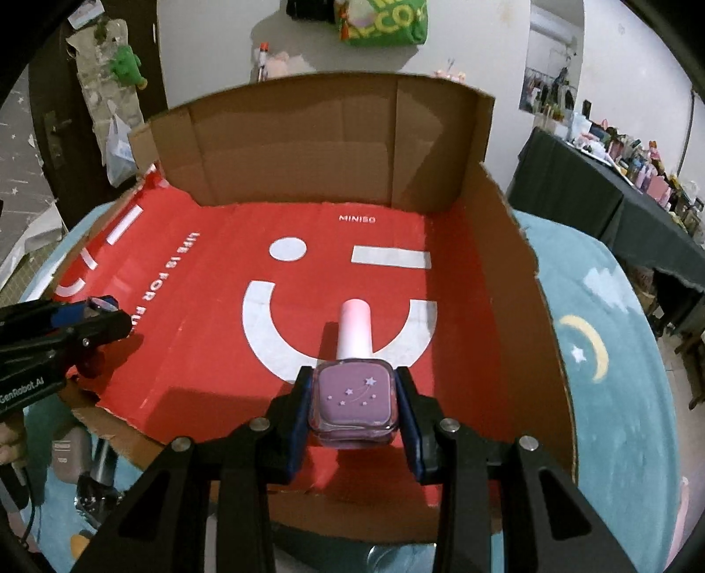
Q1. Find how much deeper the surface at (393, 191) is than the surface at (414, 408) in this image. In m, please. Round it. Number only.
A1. 0.16

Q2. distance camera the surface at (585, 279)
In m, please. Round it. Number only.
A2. 0.21

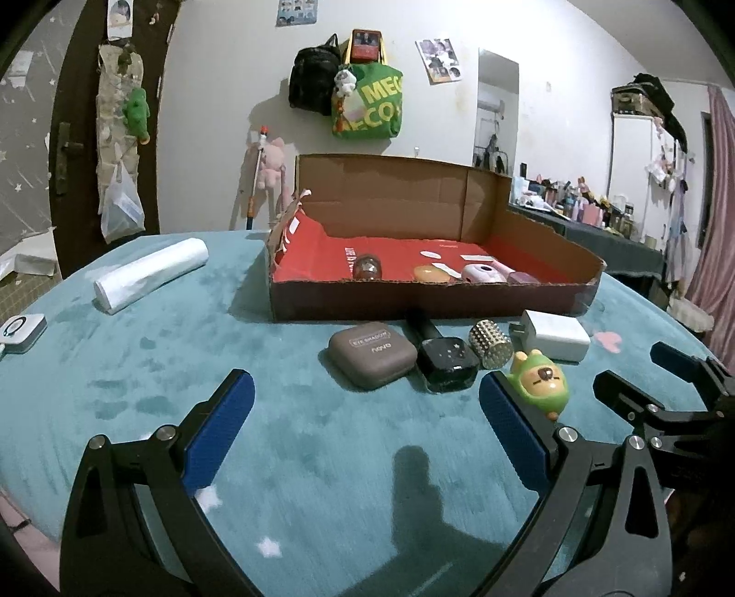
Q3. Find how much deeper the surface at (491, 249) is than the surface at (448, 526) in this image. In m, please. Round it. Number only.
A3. 0.38

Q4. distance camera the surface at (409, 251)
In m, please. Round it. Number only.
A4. 0.41

